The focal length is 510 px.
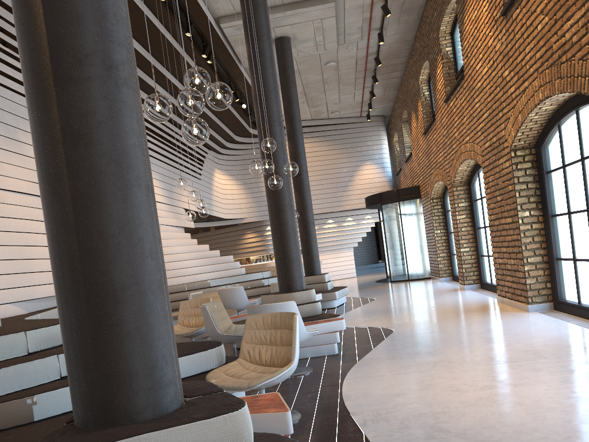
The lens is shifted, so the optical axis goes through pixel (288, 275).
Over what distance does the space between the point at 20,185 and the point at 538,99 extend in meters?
6.54

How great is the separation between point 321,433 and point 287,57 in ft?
32.0

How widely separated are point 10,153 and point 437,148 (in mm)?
8750

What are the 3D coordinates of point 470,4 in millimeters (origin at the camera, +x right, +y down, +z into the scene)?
(2776, -4148, 7751)

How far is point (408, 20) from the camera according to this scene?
1149 centimetres

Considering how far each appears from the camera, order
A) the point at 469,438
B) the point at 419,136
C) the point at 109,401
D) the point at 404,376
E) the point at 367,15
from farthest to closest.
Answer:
the point at 419,136 → the point at 367,15 → the point at 404,376 → the point at 469,438 → the point at 109,401

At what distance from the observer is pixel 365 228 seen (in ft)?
69.0

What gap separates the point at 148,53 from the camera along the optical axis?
10481mm

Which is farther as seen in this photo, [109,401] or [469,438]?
[469,438]

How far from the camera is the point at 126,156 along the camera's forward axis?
1670 millimetres

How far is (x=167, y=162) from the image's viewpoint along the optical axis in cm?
1283

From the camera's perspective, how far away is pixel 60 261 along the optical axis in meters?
1.64

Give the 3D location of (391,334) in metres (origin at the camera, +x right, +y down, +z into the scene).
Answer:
(1.35, 0.76, 6.67)

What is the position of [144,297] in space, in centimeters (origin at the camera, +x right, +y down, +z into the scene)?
(-48, 7, 168)

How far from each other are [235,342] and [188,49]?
25.5ft

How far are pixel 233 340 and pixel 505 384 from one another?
3.07 meters

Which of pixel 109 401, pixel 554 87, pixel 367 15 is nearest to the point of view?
pixel 109 401

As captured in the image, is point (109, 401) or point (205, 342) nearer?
point (109, 401)

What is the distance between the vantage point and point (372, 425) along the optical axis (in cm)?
335

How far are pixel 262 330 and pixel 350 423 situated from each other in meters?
1.02

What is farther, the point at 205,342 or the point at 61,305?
the point at 205,342

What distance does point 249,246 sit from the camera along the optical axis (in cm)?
2022

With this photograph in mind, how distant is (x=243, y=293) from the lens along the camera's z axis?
9.80 m
